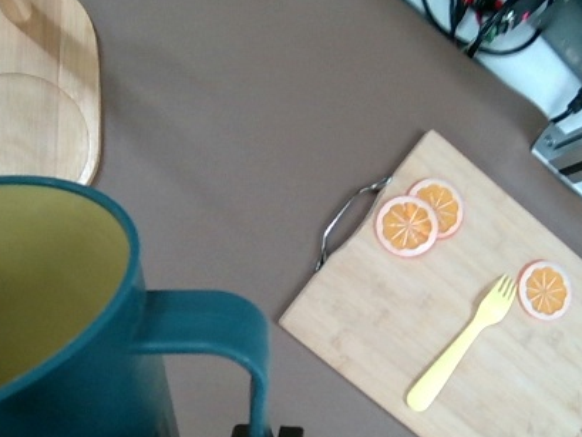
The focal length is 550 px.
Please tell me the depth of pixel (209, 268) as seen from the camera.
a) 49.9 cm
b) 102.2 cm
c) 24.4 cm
a
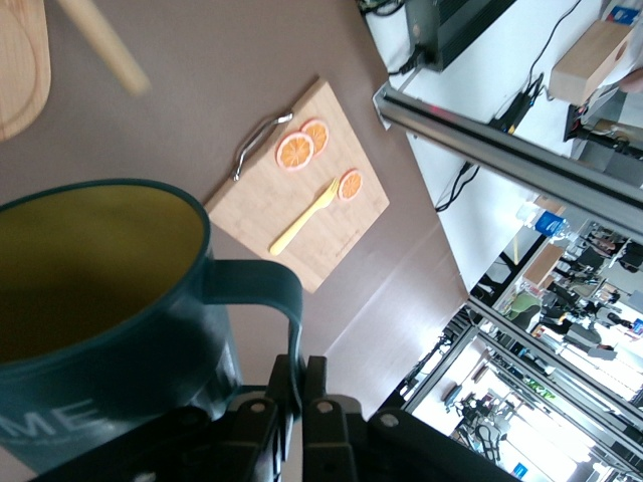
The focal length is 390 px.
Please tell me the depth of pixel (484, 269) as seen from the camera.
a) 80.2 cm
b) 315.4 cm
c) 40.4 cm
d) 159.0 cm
d
